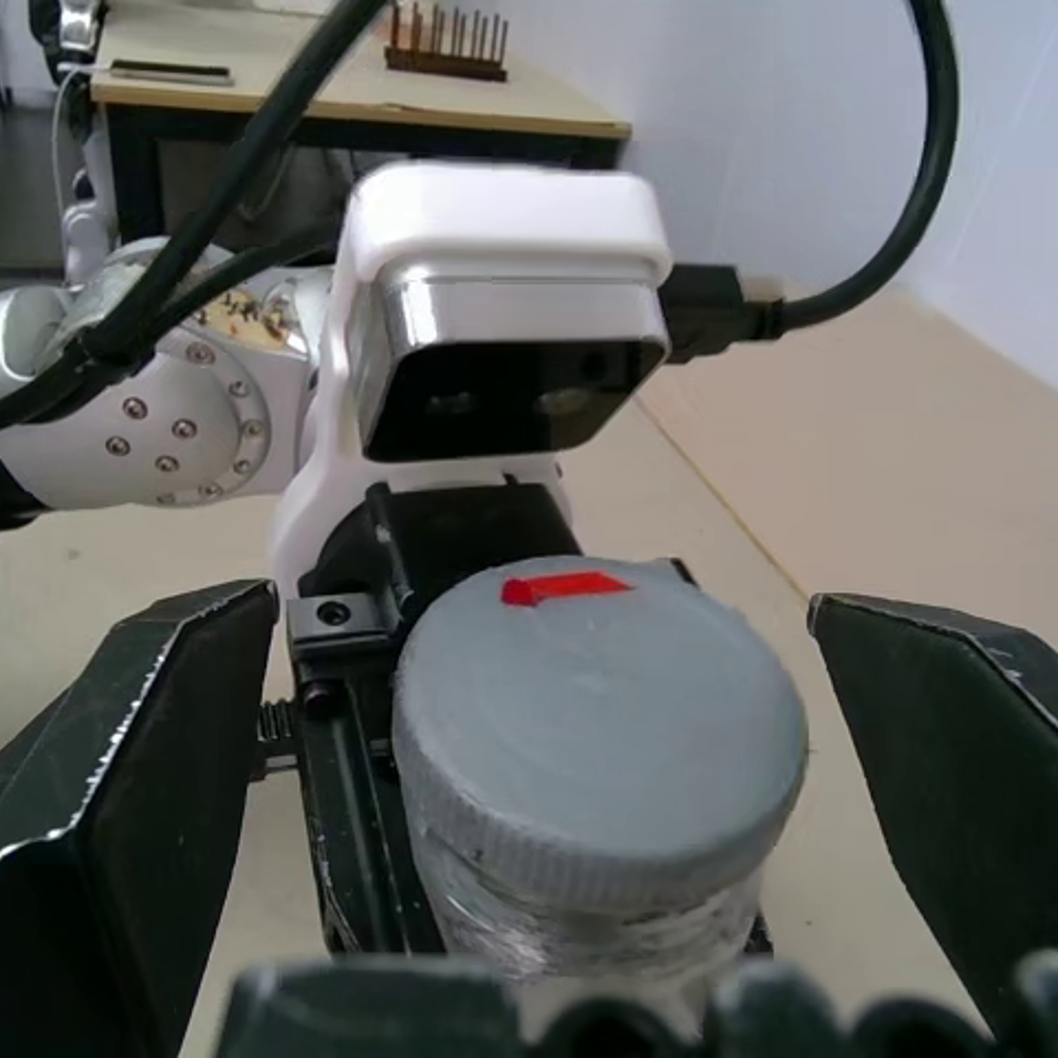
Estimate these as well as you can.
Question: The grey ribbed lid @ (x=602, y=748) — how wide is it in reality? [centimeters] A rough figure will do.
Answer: 4 centimeters

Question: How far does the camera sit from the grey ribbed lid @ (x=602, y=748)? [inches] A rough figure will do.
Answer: 3 inches

